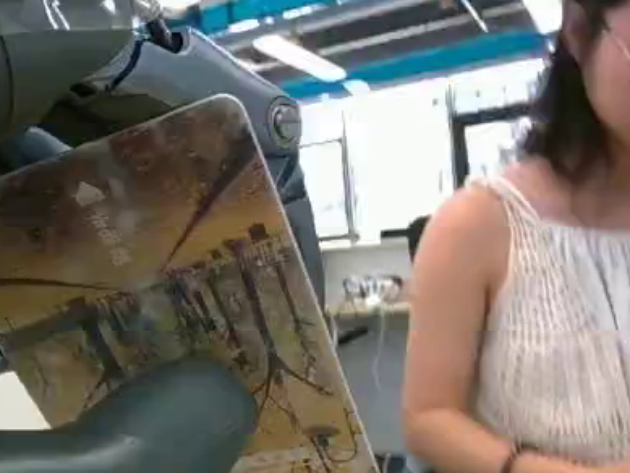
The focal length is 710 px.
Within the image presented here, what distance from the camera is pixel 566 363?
655 millimetres

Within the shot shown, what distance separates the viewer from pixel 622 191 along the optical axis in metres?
0.672

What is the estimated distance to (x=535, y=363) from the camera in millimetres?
664

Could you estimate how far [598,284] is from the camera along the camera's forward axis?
2.157 ft

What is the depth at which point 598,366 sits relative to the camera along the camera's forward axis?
0.646 metres

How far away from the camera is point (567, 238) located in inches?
26.45

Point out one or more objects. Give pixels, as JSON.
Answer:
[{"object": "card", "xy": [162, 318]}]

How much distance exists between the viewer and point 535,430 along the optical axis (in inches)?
26.09
